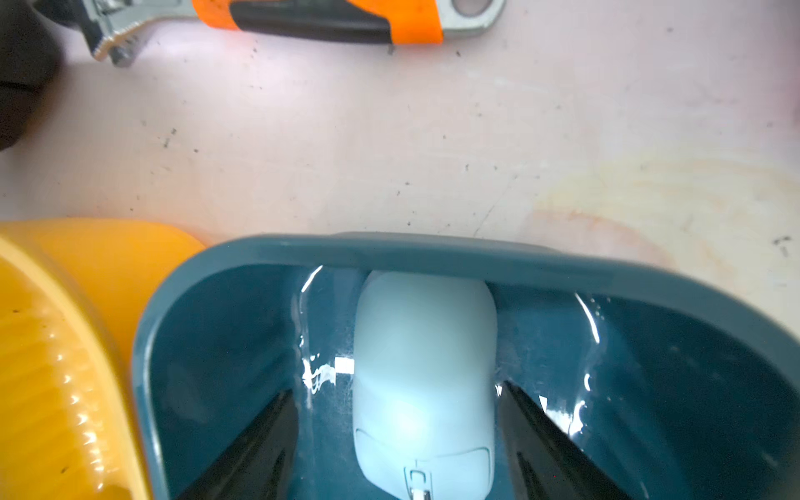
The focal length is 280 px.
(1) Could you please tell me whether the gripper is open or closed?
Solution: It is open.
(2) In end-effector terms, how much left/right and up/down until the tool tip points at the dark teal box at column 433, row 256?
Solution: right 0.7 cm, up 6.2 cm
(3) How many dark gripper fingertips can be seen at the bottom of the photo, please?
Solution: Two fingertips.
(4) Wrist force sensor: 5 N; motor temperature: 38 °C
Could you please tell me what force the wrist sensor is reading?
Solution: The wrist force sensor is reading 5 N.
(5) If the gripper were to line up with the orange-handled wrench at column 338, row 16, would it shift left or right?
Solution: left
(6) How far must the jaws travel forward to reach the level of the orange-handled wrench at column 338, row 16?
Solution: approximately 5.5 cm
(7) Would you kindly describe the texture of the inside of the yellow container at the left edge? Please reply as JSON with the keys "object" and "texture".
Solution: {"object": "yellow container", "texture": "ridged"}
